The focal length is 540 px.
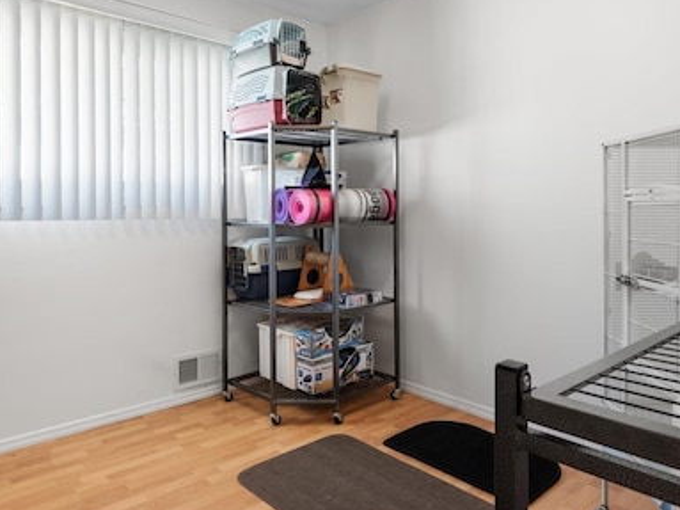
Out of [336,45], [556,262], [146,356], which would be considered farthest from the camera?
[336,45]

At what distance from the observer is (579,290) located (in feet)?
7.91

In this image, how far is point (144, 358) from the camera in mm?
2960

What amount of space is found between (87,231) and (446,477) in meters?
2.00

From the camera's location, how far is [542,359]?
258 centimetres

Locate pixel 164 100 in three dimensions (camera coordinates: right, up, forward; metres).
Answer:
(-0.94, 0.83, 2.91)

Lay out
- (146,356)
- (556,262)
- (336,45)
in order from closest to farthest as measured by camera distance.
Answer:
(556,262)
(146,356)
(336,45)

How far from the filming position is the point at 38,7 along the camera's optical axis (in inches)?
98.4

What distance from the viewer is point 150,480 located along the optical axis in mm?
2291

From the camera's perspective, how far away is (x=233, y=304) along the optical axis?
3.20 m

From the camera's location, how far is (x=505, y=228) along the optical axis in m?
2.69

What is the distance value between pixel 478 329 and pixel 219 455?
4.57 ft

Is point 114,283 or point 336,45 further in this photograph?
point 336,45

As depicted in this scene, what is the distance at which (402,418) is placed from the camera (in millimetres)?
2874

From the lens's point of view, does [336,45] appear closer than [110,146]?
No

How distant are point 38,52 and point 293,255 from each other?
5.19ft

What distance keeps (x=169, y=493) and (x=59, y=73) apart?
6.33ft

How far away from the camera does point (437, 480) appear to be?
2.22 metres

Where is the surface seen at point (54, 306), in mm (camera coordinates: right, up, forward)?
(-1337, -232, 2659)

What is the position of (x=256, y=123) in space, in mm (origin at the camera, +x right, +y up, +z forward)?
(-433, 692, 2825)

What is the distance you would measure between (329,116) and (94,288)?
149 centimetres

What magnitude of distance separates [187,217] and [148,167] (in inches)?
13.5
